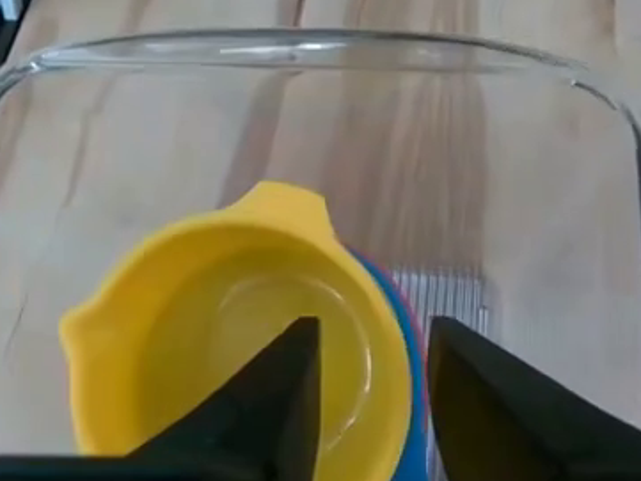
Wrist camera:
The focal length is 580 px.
- gripper tip distance to the basket located at [299, 47]: 18.4cm
